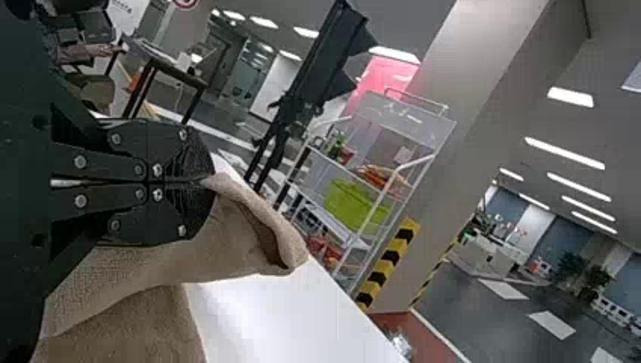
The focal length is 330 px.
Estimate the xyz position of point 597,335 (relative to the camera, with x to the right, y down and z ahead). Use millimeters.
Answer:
(5631, 3203, 6736)

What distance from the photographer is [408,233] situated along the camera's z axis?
7.647 feet

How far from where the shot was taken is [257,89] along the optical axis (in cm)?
954.3

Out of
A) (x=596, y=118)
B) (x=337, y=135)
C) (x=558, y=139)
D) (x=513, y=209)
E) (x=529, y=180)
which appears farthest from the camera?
(x=513, y=209)

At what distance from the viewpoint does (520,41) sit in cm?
211.6

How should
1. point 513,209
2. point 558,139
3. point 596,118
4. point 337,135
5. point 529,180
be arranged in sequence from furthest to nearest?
point 513,209, point 529,180, point 558,139, point 596,118, point 337,135

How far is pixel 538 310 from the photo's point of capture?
6.039 m

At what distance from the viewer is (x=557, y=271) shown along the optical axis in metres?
9.490

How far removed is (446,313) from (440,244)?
1.228 meters

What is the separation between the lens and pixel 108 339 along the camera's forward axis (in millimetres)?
293

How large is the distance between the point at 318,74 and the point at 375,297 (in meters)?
1.717

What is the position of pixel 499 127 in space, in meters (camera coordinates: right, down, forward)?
(1.296, -0.389, 2.429)

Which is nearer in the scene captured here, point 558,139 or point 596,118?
point 596,118

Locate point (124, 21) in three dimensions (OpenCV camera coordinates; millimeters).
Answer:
(-4048, -3190, 6555)

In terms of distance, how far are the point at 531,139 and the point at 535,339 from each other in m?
3.310

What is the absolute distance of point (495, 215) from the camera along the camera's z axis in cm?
967.5

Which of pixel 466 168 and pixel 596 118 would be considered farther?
pixel 596 118

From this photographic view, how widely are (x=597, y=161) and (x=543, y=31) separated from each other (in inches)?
160.39

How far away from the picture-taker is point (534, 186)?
8.608 metres

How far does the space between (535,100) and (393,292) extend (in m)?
1.889

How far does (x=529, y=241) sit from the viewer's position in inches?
370.15

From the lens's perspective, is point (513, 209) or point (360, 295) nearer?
point (360, 295)

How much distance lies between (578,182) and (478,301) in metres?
4.109
